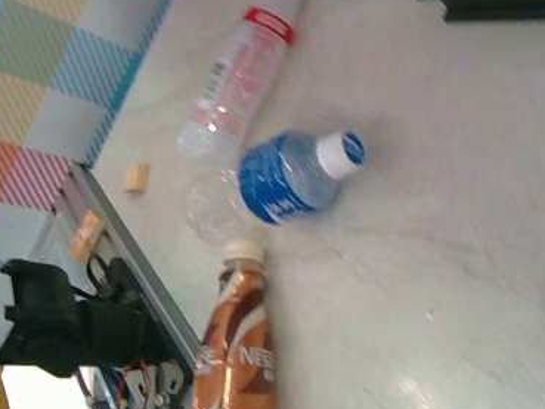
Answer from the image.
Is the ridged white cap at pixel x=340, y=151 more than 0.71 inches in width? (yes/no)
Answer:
Yes
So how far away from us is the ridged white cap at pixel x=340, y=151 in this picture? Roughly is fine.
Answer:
Close to 0.39 metres.
